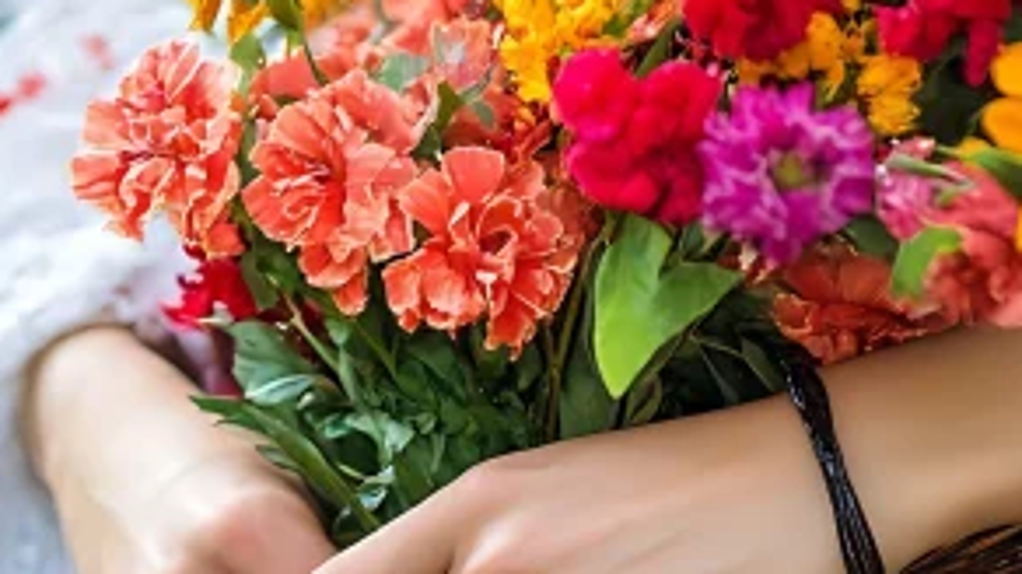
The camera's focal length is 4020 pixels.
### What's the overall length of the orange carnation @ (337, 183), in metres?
0.056 m

